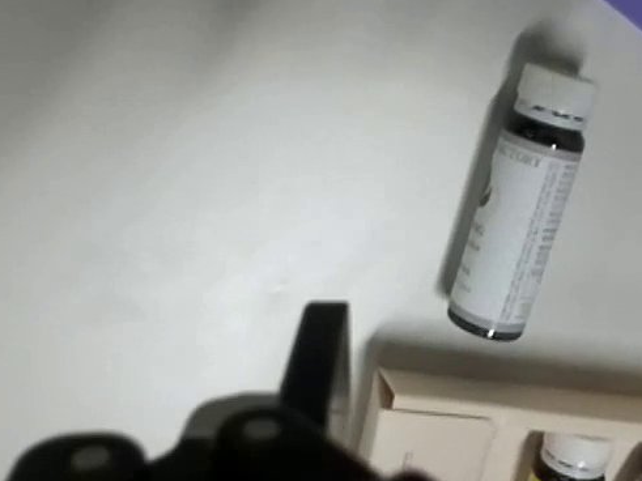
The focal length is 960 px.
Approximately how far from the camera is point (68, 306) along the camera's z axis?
27.8 cm

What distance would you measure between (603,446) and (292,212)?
12.0cm

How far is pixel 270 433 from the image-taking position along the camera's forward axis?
116 millimetres

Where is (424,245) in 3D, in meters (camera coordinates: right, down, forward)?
(0.031, 0.001, 0.284)

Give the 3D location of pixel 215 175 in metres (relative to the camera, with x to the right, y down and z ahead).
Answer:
(-0.029, -0.018, 0.270)

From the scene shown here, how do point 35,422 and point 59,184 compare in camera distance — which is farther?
point 35,422

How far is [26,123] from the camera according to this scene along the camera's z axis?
0.259 meters

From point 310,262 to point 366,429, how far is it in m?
0.054

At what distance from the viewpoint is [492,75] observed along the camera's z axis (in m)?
0.268

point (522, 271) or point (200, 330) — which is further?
point (200, 330)

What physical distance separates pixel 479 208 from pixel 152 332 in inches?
3.96

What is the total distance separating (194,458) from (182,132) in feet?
0.514

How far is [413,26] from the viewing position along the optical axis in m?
0.261

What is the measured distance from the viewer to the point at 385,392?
28.4cm

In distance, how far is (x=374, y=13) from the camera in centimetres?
25.9

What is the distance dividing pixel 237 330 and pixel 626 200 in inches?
4.89

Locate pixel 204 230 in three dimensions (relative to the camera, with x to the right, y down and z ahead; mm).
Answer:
(-32, -3, 275)

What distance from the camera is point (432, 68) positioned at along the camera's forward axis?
266 millimetres

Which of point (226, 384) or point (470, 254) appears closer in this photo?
point (470, 254)

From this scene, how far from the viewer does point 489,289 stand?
0.878 feet
